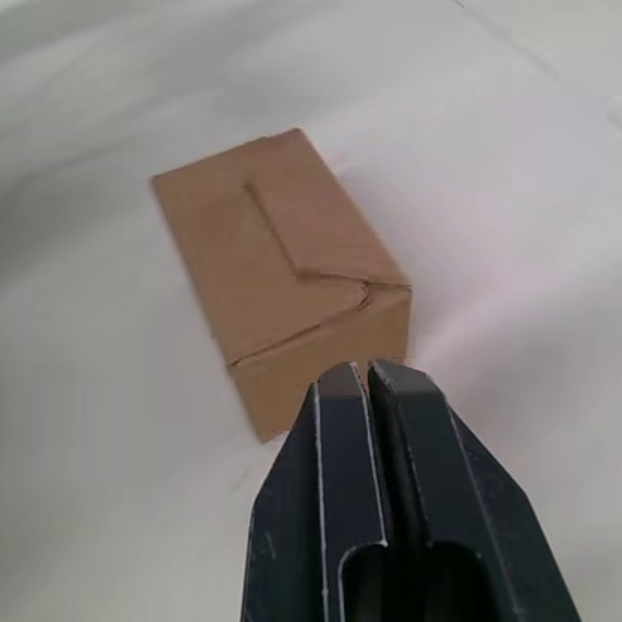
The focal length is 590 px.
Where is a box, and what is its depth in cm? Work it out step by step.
Pixel: (301, 290)
Edges: (205, 310), (378, 239)
Apparent size = √((378 - 205)² + (310 - 239)²) = 187 px
Real size ≈ 6.8 cm
Depth = focal length × real size / apparent size = 590 × 6.8 / 187 = 21.5 cm
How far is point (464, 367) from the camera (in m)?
0.252
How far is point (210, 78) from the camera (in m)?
0.382
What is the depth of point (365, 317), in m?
0.206
